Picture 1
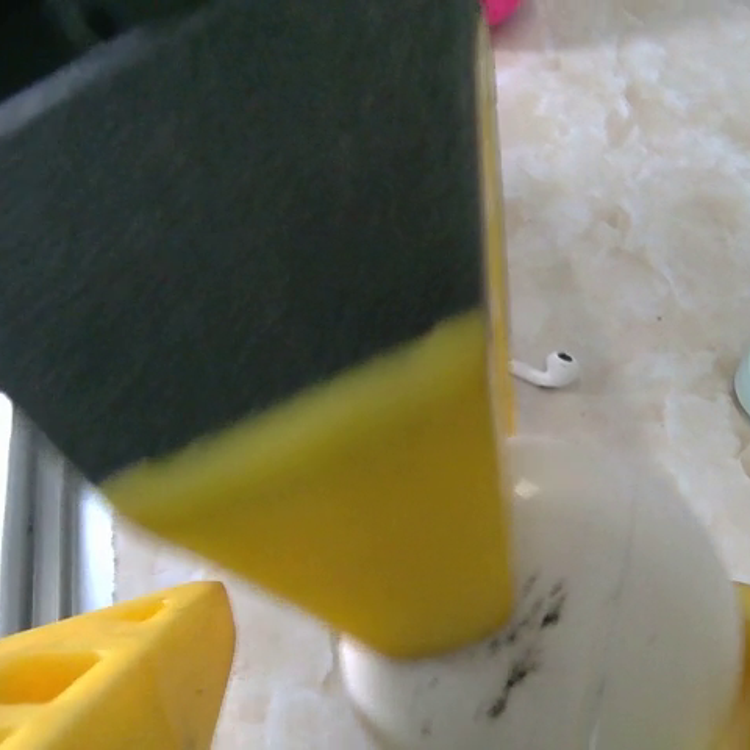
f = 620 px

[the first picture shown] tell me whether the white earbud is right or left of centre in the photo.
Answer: right
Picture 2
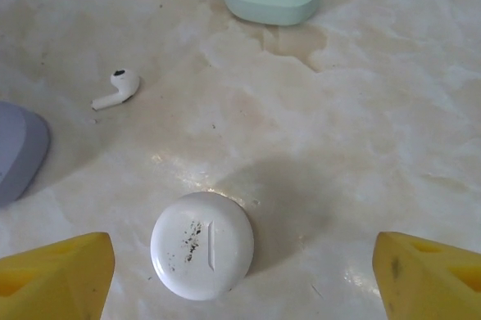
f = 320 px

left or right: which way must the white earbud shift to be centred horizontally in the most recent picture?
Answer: right
